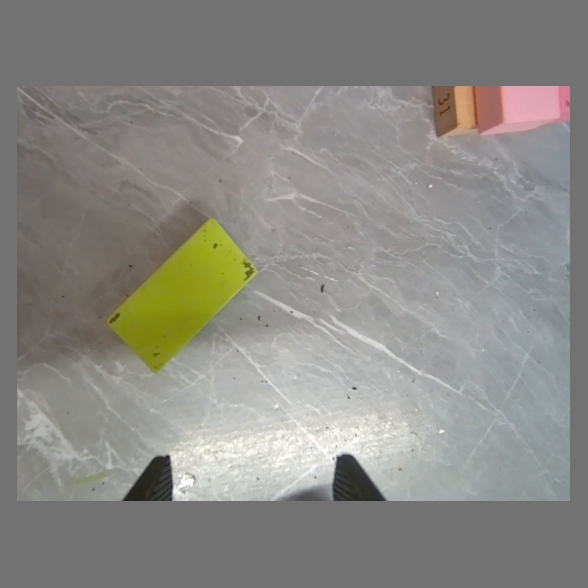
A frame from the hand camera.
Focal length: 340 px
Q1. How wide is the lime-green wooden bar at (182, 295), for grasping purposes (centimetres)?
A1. 3.0 cm

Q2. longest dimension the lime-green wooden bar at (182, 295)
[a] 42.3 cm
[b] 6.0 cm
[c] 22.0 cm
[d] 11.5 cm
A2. b

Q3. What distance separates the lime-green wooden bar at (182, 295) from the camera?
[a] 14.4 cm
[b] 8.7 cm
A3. a

